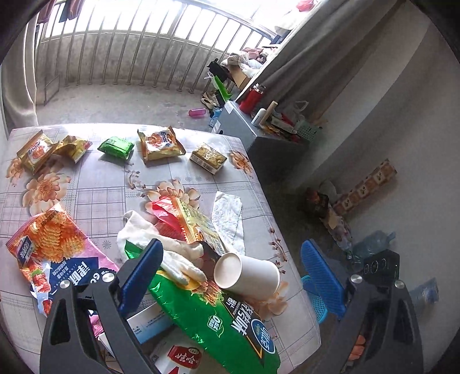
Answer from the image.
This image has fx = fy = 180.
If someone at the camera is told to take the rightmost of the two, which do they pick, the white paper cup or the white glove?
the white paper cup
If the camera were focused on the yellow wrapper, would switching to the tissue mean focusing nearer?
no
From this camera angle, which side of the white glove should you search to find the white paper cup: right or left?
right
